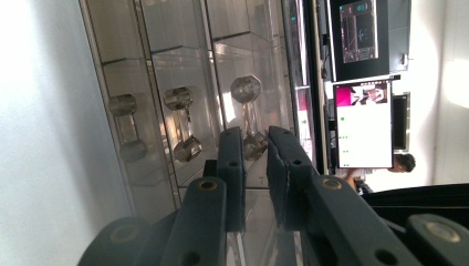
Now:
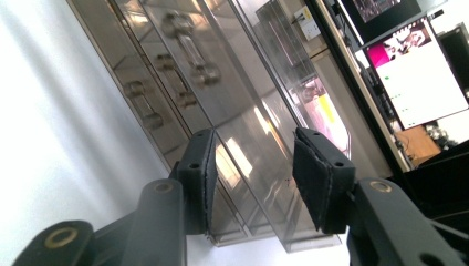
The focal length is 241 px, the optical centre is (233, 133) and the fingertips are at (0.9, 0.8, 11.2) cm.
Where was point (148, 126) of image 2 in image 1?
[125, 155]
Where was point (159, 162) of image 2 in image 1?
[123, 199]
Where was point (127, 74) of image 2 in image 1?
[120, 83]
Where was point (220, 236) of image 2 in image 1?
out of view
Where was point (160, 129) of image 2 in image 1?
[140, 161]
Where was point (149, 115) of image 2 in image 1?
[131, 143]
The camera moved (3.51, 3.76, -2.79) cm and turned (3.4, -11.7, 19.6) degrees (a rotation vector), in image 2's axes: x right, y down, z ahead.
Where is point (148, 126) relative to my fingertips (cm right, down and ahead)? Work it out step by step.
Same point in image 1: (125, 155)
Lens distortion: small
With the camera's turn undone = (125, 155) rotated by (-3.4, 11.7, -19.6) degrees = (193, 193)
Shift in y = 193 - 126 = 67 px
Pixels from centre = 193 - 133 = 60 px
Depth = (focal length · move down - pixels from centre · move ahead) / shift = (241 · 3.76 - 60 · (-2.79)) / 67 = (906.16 - (-167.4)) / 67 = 1073.56 / 67 = 16.0 cm
Right of the camera = (x - centre x) · depth / focal length = (148 - 233) · 16.0 / 241 = -5.6 cm
Down from the camera = (y - centre y) · depth / focal length = (126 - 133) · 16.0 / 241 = -0.5 cm
From the fingertips = (right, down, depth) - fingertips = (-5.6, -0.5, 16.0) - (0.9, 0.8, 11.2) = (-6.5, -1.3, 4.8) cm
Between the fingers? no
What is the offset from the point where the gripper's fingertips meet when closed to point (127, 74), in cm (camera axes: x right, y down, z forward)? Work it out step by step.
Same point in image 1: (120, 83)
Lens distortion: small
With the camera's turn undone = (120, 83) rotated by (-3.4, 11.7, -19.6) degrees = (168, 130)
Shift in y = 130 - 74 = 56 px
Pixels from centre = 130 - 133 = -3 px
Depth = (focal length · move down - pixels from centre · move ahead) / shift = (241 · 3.76 - (-3) · (-2.79)) / 56 = (906.16 - 8.37) / 56 = 897.79 / 56 = 16.0 cm
Right of the camera = (x - centre x) · depth / focal length = (127 - 233) · 16.0 / 241 = -7.0 cm
Down from the camera = (y - centre y) · depth / focal length = (74 - 133) · 16.0 / 241 = -3.9 cm
From the fingertips = (right, down, depth) - fingertips = (-7.0, -3.9, 16.0) - (0.9, 0.8, 11.2) = (-7.9, -4.7, 4.8) cm
Between the fingers? no
